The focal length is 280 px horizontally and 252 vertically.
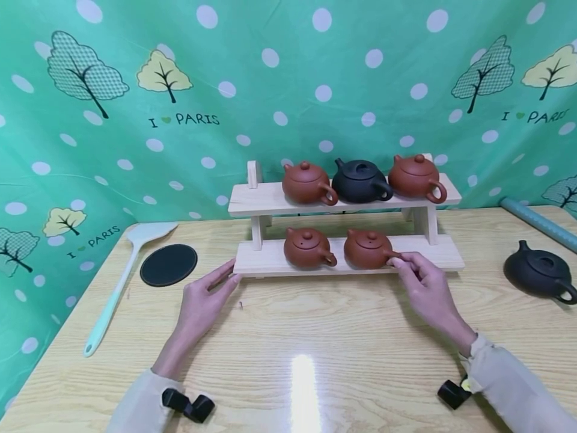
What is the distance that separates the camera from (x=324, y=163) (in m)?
0.542

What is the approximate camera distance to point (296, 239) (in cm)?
45.9

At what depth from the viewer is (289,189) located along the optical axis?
460 millimetres

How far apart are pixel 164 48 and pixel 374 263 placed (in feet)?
1.576

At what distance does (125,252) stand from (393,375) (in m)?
0.568

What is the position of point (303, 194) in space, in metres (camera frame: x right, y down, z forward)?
(0.024, -0.039, 0.456)

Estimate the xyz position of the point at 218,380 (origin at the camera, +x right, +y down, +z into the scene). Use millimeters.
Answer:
(-99, 260, 407)

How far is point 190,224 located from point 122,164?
0.631ft

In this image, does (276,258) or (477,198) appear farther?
(477,198)

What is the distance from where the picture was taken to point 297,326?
17.88 inches

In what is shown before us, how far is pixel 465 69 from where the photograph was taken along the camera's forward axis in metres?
0.415

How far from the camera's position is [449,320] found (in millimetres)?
358

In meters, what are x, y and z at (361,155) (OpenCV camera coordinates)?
(0.141, -0.131, 0.534)

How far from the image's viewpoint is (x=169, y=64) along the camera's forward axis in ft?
1.439

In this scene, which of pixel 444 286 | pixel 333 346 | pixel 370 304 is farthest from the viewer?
pixel 370 304

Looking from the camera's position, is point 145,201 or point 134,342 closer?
point 134,342

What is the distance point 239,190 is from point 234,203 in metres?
0.038

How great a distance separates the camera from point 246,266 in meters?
0.496

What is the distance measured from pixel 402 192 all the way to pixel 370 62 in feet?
0.733

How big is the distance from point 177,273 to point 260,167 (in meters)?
0.285

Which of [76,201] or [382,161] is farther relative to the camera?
[76,201]

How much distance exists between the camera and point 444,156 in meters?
0.544

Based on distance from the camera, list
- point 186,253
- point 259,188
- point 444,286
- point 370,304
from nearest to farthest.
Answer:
point 444,286, point 370,304, point 259,188, point 186,253
